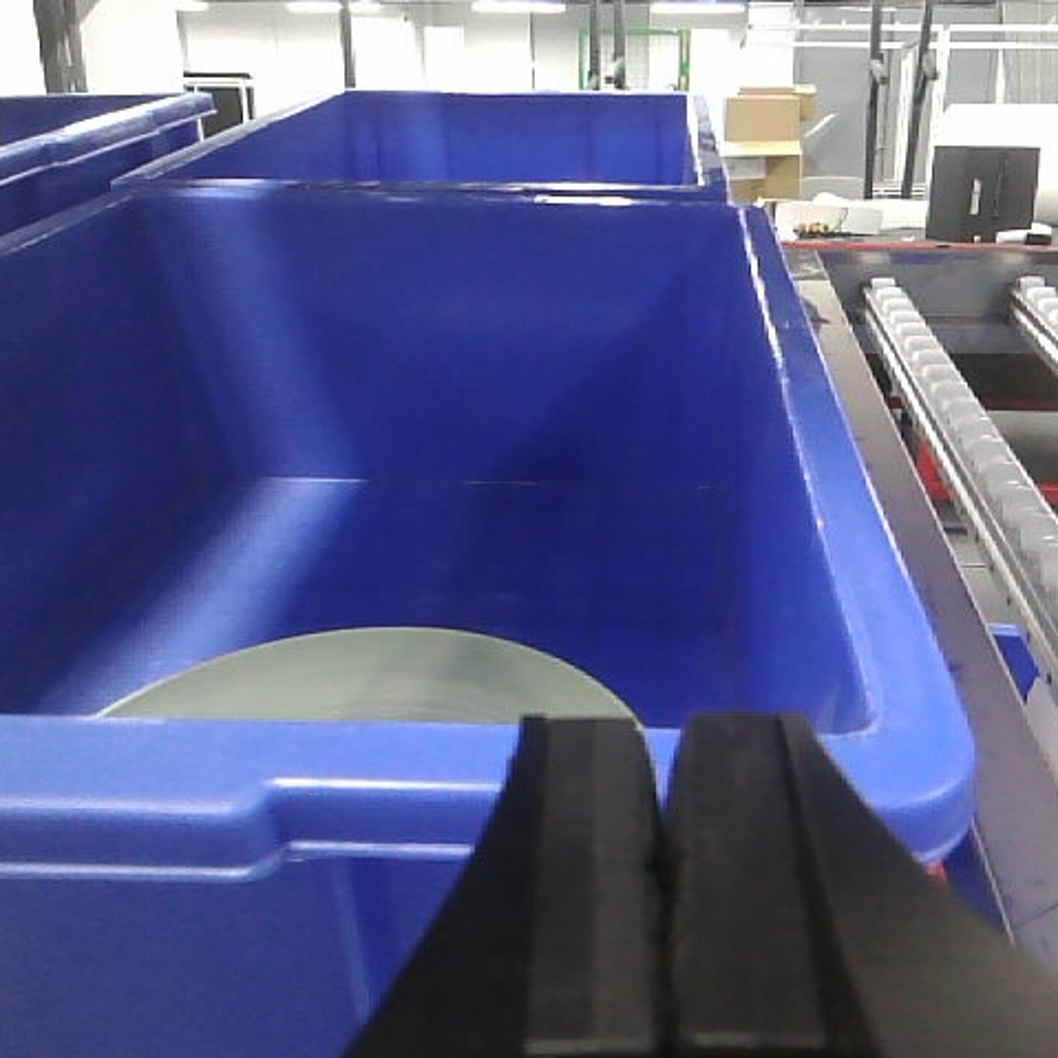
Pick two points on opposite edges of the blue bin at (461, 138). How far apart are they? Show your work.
True size ≈ 33.7 cm
Edges: (225, 130), (713, 147)
Apparent size = √((713 - 225)² + (147 - 130)²) = 488 px
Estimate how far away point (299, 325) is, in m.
0.61
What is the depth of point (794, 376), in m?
0.36
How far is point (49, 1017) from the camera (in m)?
0.21
